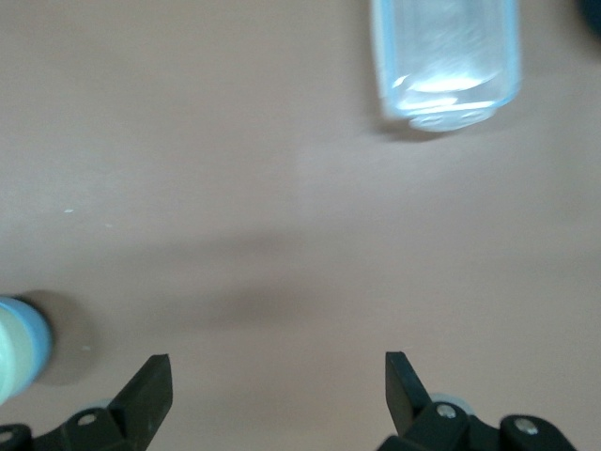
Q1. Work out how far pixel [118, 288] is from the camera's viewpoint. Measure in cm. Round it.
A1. 49

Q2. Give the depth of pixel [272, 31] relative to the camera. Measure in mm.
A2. 445

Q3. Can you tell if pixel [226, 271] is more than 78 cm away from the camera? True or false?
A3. False.

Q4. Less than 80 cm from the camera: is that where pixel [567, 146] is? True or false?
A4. True.

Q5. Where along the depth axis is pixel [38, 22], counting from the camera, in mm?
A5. 461

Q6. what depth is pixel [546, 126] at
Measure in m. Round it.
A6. 0.44

